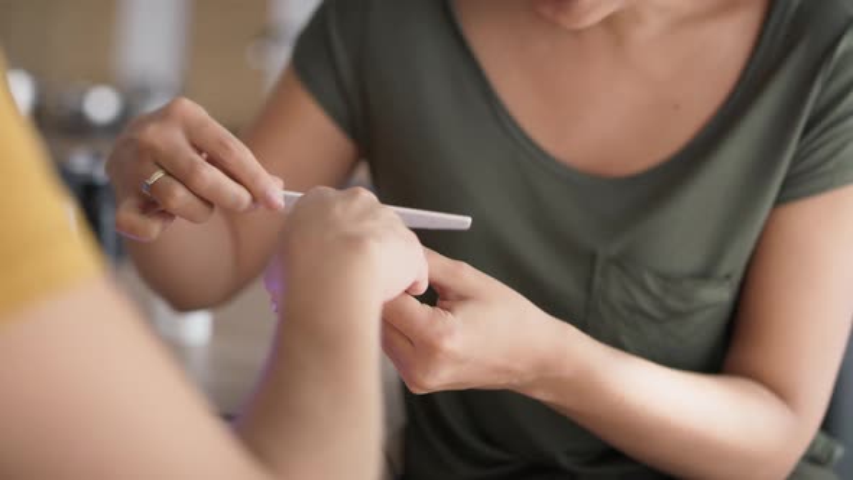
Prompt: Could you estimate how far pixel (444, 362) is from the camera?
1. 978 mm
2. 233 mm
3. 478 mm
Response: 1

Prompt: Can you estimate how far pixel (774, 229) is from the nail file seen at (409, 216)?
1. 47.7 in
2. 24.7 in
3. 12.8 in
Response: 3

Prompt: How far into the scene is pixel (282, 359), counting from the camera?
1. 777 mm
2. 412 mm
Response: 1

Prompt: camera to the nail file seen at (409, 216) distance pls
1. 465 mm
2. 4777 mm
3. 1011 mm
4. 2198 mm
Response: 3

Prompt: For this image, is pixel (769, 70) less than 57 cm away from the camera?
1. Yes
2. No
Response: 2

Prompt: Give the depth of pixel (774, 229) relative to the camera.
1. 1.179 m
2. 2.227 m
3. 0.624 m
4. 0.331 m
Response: 1

